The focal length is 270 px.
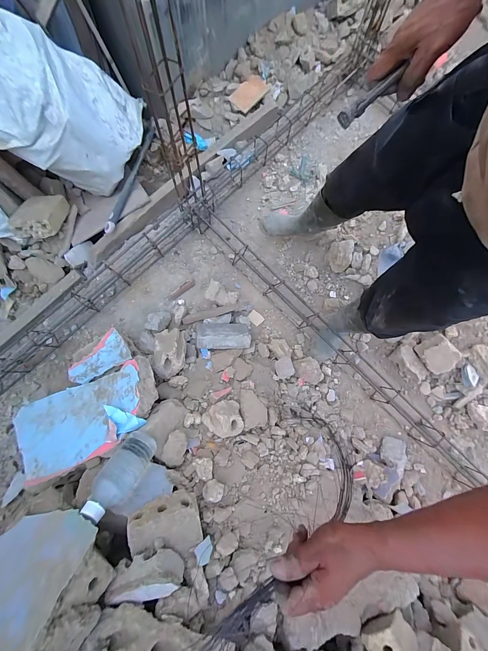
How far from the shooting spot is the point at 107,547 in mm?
745

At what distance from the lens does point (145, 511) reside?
659 mm

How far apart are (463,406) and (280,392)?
724 millimetres

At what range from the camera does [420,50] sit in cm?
34.9

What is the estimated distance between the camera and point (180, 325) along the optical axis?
1.17 meters

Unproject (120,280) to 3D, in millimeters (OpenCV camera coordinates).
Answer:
(-528, -192, 1161)

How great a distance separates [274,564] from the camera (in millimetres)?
319

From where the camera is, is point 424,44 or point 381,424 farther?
point 381,424

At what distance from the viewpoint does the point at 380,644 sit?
53.9 cm

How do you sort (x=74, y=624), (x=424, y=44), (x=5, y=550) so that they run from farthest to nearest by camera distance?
(x=5, y=550) > (x=74, y=624) > (x=424, y=44)

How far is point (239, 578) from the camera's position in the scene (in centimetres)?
65.9

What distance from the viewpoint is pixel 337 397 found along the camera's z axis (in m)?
1.10

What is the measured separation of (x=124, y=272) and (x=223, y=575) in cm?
106.0

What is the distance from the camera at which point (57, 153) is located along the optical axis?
1037 millimetres

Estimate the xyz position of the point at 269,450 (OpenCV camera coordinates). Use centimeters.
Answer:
(7.9, 39.2, 85.4)

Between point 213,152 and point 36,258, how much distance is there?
36.75 inches

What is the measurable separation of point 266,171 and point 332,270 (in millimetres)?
584

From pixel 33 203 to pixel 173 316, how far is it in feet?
2.51

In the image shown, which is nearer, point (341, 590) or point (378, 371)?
point (341, 590)

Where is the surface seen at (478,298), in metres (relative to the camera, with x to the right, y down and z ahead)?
(0.414, -0.048, 0.493)

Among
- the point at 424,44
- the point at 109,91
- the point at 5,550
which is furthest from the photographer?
the point at 109,91

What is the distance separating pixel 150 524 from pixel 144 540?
0.134 feet

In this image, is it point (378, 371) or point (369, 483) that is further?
point (378, 371)
